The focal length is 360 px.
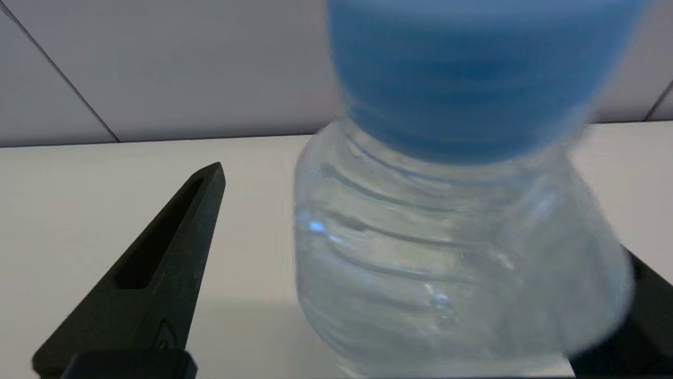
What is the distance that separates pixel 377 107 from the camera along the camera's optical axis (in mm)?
252

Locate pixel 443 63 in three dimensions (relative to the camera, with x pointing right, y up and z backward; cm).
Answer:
(6.6, 7.7, -22.1)

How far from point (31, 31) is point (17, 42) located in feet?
0.061

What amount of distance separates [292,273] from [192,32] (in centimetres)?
15.6

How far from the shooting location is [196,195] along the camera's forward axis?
0.102 metres

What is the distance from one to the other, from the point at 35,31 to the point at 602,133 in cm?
37.5

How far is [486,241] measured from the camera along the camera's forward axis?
0.670ft

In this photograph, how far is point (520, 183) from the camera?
22.7cm

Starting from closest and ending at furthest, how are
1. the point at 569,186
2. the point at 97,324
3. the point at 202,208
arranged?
the point at 97,324, the point at 202,208, the point at 569,186

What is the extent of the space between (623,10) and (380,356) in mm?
221

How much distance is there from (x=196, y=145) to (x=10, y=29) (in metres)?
0.129

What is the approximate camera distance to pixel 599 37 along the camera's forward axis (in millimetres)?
204

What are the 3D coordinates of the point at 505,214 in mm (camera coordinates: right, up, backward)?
(101, -15, -214)

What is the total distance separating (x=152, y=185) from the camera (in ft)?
0.861

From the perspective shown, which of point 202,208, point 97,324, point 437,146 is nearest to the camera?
point 97,324

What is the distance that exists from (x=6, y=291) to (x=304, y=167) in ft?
0.654

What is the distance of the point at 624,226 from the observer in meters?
0.201

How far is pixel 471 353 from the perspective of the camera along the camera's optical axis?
0.167m

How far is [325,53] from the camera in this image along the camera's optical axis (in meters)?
0.224

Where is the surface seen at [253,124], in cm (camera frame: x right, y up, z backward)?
(-6.4, 5.0, -27.8)

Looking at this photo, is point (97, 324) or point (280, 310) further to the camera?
point (280, 310)

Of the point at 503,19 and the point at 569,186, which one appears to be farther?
the point at 569,186

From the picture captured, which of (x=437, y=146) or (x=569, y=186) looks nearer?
(x=569, y=186)
